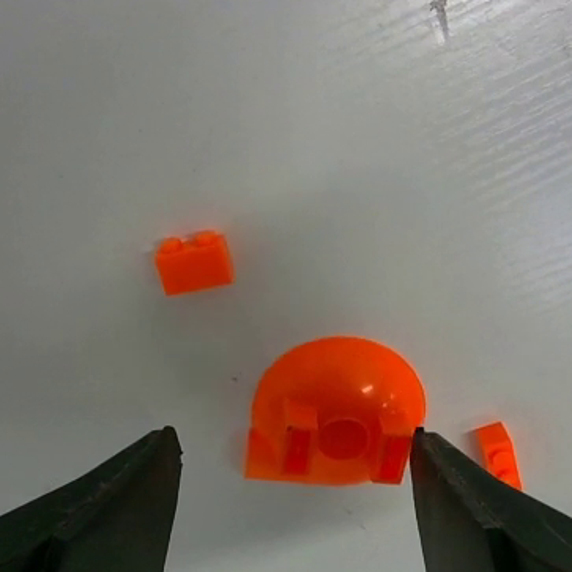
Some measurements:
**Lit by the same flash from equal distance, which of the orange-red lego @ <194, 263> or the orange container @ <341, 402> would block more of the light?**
the orange container

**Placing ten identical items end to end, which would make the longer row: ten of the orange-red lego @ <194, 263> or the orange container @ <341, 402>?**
the orange container

